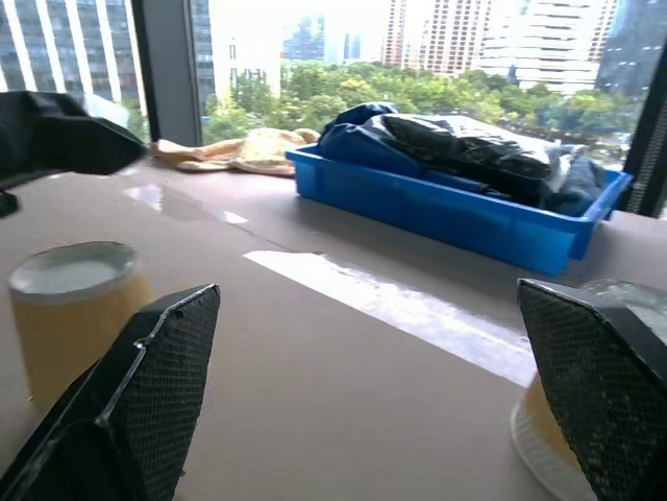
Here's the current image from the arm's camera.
The estimated depth of the surface at [603, 463] from the camera is 6.7 cm.
The surface at [464, 245] is at a depth of 40.0 cm.
From the lens, the surface at [257, 284] is about 32.5 cm away.
The extra depth of the surface at [603, 243] over the surface at [454, 343] is 17.1 cm.
The straight-line distance between the surface at [329, 302] and the surface at [257, 284] is 6.2 cm.
The estimated distance from the surface at [454, 343] to the surface at [603, 463] is 19.7 cm.
By my estimate, the surface at [329, 302] is 30.2 cm from the camera.
